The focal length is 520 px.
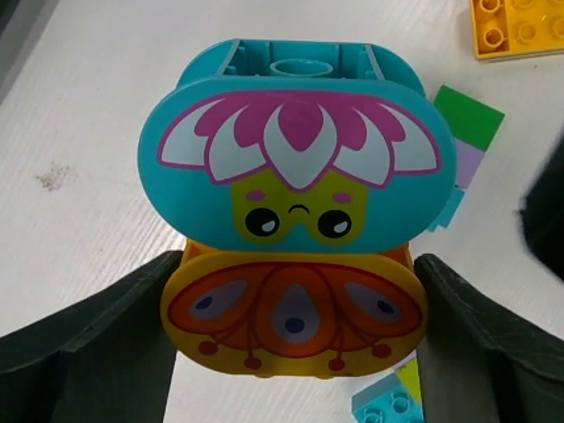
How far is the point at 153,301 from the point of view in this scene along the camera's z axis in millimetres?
121

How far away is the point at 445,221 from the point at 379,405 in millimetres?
97

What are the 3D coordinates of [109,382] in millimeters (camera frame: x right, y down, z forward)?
(-32, 32, 97)

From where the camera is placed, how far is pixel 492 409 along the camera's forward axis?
0.246 ft

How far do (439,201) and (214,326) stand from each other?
5.9cm

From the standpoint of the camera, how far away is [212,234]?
0.356ft

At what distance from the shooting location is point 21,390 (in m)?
0.069

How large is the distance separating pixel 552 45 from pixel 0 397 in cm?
25.0

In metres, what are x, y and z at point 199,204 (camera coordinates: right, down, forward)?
(-0.016, -0.001, 0.104)

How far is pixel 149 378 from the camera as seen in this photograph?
0.388 feet

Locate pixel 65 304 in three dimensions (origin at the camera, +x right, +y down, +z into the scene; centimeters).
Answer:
(-12.0, 5.1, 29.2)

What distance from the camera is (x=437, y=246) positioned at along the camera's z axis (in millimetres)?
260

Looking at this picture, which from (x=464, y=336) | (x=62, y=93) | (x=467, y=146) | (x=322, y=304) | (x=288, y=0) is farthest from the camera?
(x=62, y=93)

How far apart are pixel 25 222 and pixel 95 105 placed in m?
0.076

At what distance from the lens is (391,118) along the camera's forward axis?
0.093 m

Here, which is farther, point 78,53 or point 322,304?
point 78,53

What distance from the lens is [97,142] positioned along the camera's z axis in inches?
11.16

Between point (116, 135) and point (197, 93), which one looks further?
point (116, 135)

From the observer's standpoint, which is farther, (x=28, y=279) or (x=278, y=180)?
(x=28, y=279)

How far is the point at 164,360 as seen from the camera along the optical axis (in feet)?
0.426

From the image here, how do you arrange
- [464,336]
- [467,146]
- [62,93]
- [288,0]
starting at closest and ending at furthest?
[464,336] → [467,146] → [288,0] → [62,93]

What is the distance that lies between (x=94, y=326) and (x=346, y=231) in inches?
2.02

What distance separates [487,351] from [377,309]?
0.040 m
